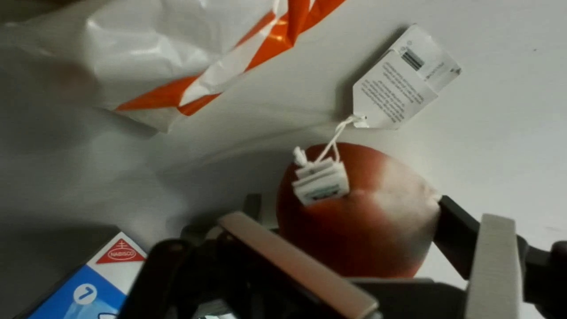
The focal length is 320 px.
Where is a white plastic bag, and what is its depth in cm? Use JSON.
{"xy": [140, 58], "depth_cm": 8.8}
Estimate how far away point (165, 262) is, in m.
0.098
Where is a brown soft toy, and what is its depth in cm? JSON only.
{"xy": [365, 231], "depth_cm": 13.1}
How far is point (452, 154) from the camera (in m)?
0.169
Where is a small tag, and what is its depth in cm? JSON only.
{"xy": [416, 69], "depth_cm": 15.5}
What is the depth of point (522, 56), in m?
0.140
